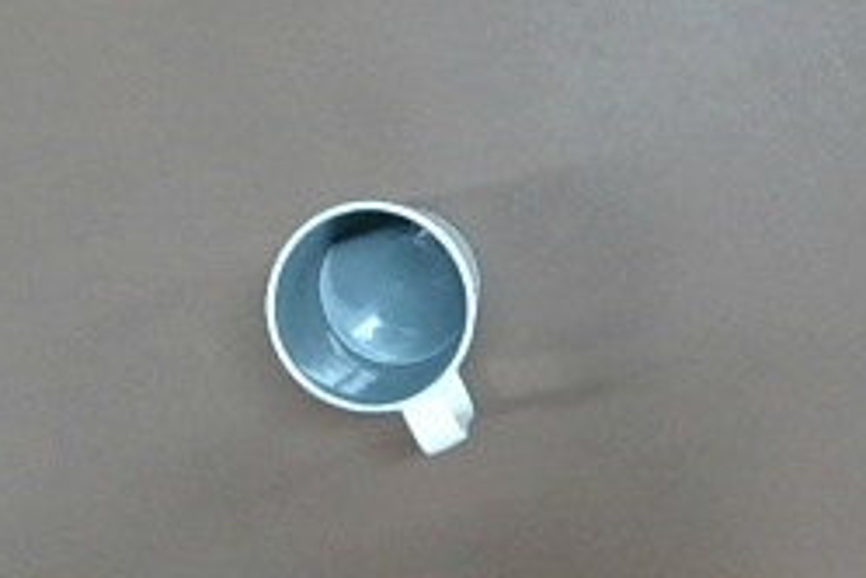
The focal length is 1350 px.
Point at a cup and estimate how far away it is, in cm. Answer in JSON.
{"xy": [377, 283], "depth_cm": 60.6}
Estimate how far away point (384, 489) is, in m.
0.64
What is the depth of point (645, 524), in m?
0.63
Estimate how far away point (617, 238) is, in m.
0.62
